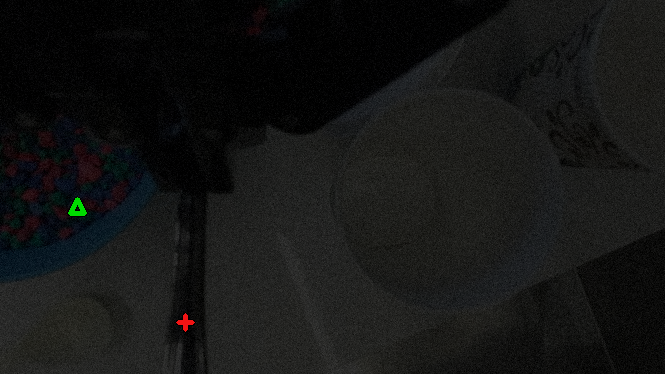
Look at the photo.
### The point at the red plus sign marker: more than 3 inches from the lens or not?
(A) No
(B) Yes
B

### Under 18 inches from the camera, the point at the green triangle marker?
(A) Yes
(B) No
A

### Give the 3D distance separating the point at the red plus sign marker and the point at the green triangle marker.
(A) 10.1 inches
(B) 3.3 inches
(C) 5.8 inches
C

